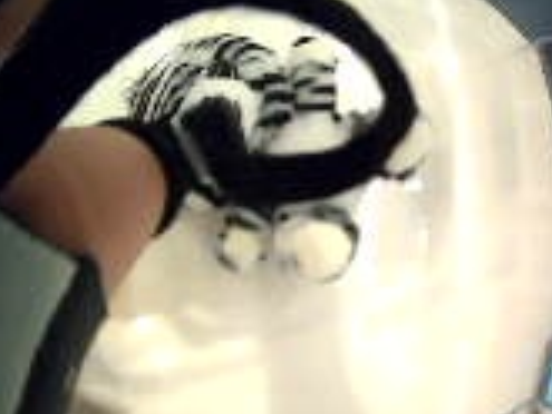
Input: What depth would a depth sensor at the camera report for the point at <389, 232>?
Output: 22.3cm
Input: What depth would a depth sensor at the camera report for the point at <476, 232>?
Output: 23.9cm
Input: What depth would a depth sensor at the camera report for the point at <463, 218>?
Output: 23.8cm
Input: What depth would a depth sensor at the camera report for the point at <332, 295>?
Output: 20.7cm
